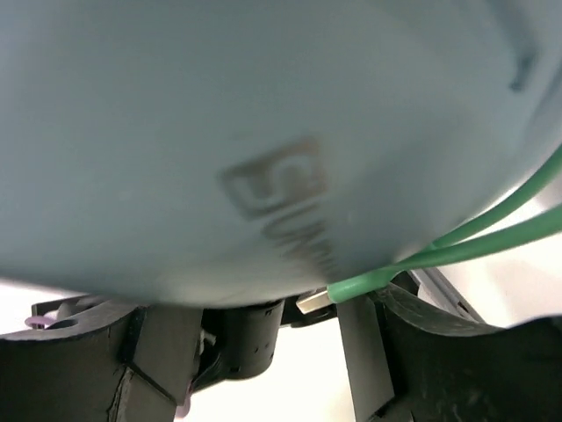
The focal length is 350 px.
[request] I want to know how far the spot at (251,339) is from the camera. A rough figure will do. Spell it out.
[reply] Twenty centimetres
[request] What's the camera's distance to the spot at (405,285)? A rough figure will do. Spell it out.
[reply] Thirty-three centimetres
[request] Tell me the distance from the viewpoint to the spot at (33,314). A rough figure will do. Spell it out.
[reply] Forty centimetres
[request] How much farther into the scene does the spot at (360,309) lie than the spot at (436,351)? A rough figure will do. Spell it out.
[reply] Five centimetres
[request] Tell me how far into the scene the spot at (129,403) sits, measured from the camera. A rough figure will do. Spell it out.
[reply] Seven centimetres
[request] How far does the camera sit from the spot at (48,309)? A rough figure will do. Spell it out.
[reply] Forty centimetres
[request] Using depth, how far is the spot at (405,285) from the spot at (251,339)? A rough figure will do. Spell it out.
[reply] Nineteen centimetres
